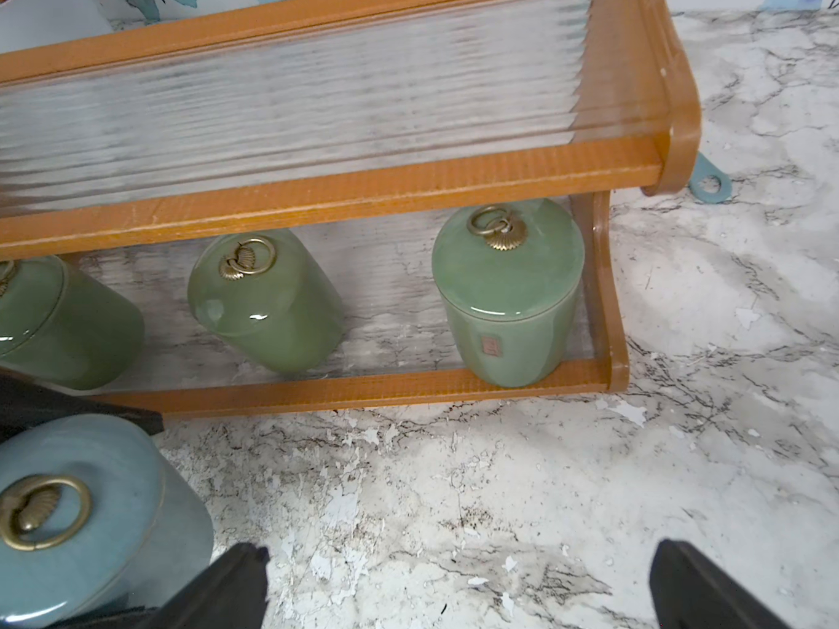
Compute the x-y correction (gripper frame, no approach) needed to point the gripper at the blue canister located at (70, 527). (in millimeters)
Left by 137 mm / down by 37 mm
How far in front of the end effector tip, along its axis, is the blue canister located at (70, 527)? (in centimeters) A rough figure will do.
4 cm
